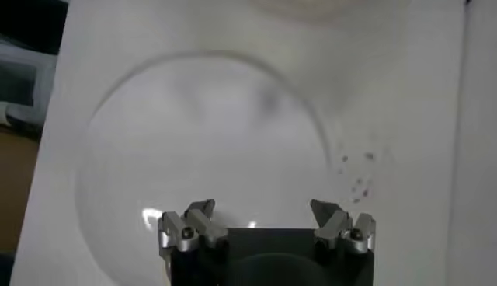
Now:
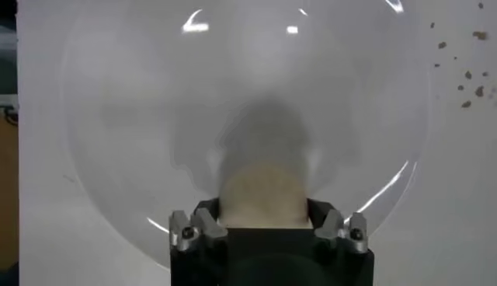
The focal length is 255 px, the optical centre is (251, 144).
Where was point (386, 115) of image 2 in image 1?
[301, 202]
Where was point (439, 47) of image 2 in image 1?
[343, 159]
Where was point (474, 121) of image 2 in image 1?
[359, 213]
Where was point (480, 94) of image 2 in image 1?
[365, 194]
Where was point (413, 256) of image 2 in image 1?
out of view
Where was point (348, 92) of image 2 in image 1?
[277, 183]
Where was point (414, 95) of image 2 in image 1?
[321, 191]
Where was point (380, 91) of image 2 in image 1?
[299, 185]
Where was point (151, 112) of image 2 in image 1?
[137, 177]
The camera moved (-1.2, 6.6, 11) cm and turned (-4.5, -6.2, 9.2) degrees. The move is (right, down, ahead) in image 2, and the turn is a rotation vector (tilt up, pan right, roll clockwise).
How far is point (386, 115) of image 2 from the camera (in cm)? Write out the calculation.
In image 1: (301, 202)
Lens distortion: small
Corrected for the turn = (301, 202) rotated by (4.5, 6.2, -9.2) degrees = (337, 172)
Disparity in y = 172 − 115 = 57 px
Pixels from centre = 172 − 144 = 28 px
Depth = (focal length × move down − pixels from centre × move ahead) ÷ disparity = (255 × 6.6 − 28 × 11) ÷ 57 = (1683 − 308) ÷ 57 = 1375 ÷ 57 = 24.1 cm
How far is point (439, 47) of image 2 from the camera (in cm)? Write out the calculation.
In image 1: (343, 159)
Lens distortion: small
Corrected for the turn = (343, 159) rotated by (4.5, 6.2, -9.2) degrees = (375, 121)
Disparity in y = 121 − 47 = 74 px
Pixels from centre = 121 − 144 = -23 px
Depth = (focal length × move down − pixels from centre × move ahead) ÷ disparity = (255 × 6.6 − (-23) × 11) ÷ 74 = (1683 − (-253)) ÷ 74 = 1936 ÷ 74 = 26.2 cm
